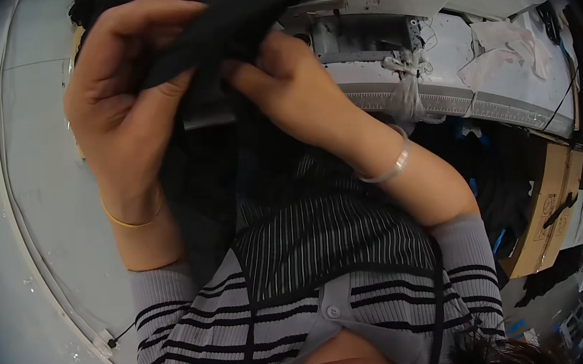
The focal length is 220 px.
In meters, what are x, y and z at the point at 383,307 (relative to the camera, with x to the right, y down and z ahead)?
(0.077, 0.103, 0.151)

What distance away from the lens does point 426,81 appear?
0.21 metres

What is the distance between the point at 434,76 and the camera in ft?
0.68

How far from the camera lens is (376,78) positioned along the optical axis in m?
0.23

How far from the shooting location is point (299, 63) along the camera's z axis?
0.469 feet

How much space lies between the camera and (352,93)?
24.9 cm

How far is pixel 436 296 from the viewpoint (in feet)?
0.49

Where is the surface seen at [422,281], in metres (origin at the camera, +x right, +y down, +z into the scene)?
(0.124, 0.092, 0.167)

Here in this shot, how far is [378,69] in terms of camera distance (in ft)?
0.74

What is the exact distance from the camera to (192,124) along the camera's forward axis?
0.31m

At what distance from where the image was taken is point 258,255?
0.22 metres
